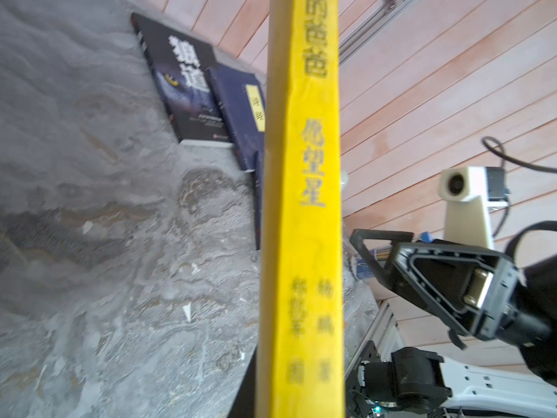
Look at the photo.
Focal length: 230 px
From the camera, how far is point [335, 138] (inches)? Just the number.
2.2
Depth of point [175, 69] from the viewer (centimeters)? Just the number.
39.0
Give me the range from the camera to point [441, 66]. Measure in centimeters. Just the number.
60.6
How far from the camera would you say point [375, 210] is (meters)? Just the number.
0.737
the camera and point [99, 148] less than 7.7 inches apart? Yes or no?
No.
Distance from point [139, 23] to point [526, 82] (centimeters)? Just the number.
79.6
